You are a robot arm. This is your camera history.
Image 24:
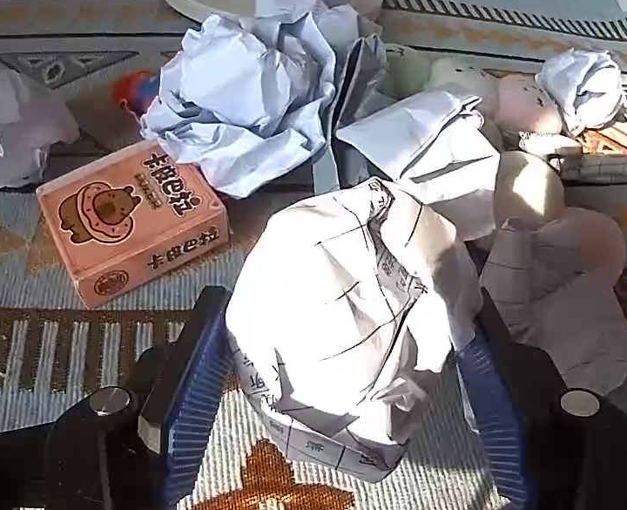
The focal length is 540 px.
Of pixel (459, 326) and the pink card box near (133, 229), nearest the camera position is pixel (459, 326).
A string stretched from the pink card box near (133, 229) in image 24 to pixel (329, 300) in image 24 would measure 91 mm.
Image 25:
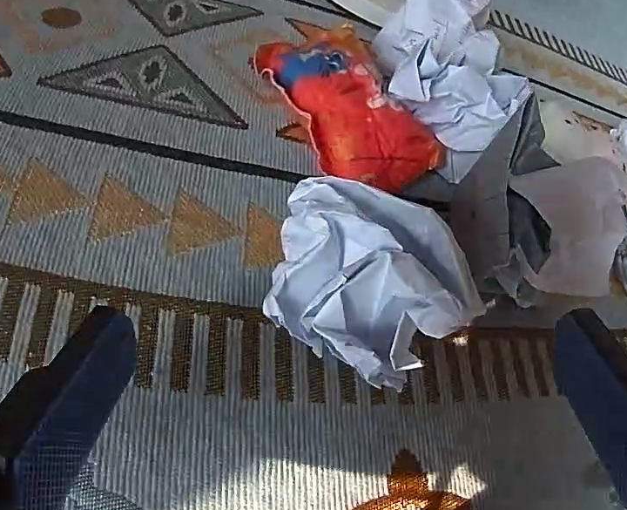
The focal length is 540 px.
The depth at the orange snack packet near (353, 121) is 209 mm.
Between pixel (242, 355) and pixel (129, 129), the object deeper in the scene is pixel (129, 129).
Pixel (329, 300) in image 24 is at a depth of 98 mm.
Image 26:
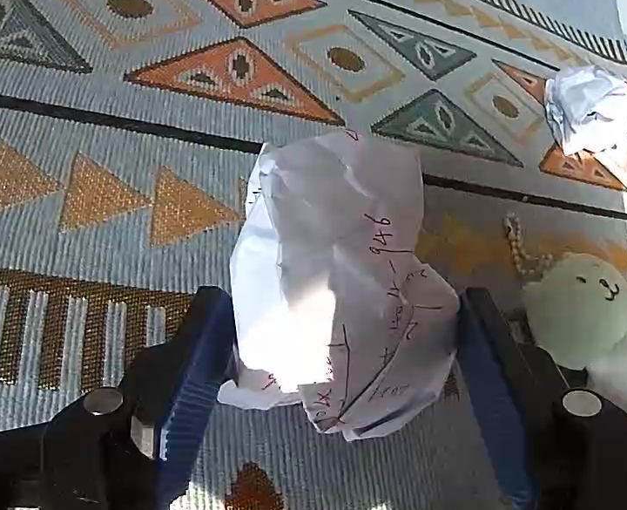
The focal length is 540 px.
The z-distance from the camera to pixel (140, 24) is 191 mm.
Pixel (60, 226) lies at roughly 138 mm from the camera.
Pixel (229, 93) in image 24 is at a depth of 155 mm.
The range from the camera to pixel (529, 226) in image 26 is 226 mm.
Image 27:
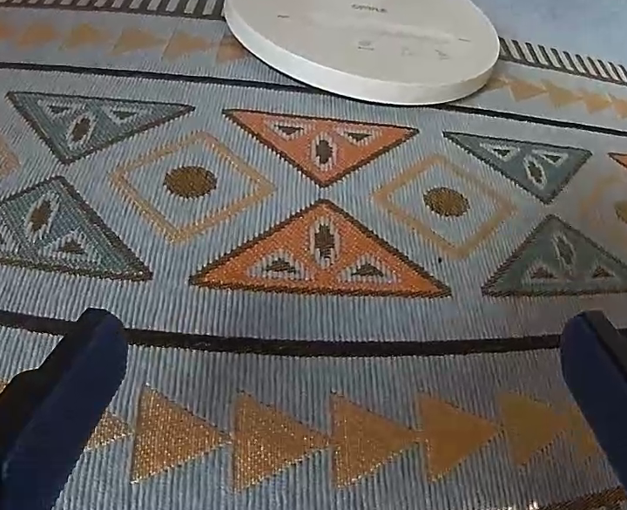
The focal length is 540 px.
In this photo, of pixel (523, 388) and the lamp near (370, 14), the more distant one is the lamp near (370, 14).
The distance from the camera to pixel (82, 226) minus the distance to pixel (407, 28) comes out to -91 mm.
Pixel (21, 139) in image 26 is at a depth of 144 mm.
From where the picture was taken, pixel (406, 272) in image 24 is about 102 mm away.
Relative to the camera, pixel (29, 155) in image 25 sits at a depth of 167 mm.
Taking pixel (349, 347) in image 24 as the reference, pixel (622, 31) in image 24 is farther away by 318 mm.
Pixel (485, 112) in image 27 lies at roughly 256 mm from the camera.
